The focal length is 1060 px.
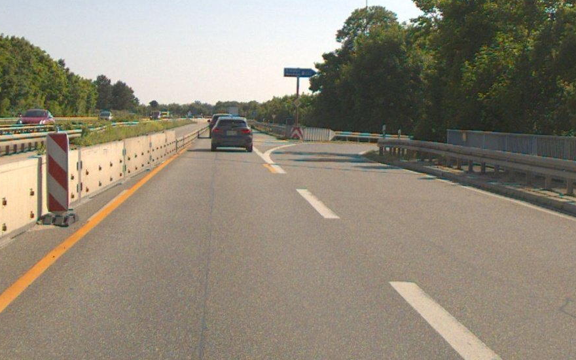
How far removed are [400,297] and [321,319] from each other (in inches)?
53.1

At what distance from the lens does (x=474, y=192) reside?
70.0 ft

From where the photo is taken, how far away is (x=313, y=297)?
894 centimetres

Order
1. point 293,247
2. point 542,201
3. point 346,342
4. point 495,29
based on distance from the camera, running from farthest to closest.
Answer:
point 495,29 → point 542,201 → point 293,247 → point 346,342

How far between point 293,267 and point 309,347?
3619 mm

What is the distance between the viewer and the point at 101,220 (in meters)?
14.8

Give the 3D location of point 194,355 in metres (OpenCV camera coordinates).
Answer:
(-0.60, 1.07, 6.86)

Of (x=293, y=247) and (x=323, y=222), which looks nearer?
(x=293, y=247)

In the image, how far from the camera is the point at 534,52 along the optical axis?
36.1 metres

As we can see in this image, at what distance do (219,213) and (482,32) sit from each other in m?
28.0

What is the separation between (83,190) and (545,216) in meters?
7.41

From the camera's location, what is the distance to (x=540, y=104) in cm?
3860

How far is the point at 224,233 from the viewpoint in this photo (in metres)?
13.5

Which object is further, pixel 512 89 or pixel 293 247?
pixel 512 89

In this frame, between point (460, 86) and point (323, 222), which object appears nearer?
point (323, 222)

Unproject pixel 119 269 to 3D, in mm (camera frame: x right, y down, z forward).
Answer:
(-1626, 822, 10219)

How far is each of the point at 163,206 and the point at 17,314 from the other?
9110 mm

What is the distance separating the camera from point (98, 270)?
10212 mm

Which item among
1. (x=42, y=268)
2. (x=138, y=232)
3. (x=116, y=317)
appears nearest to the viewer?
(x=116, y=317)

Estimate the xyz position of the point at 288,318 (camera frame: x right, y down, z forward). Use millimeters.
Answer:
(2, 975, 7909)

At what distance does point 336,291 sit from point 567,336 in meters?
2.24

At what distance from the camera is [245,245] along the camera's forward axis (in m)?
12.4

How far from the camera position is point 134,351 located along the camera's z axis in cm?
684
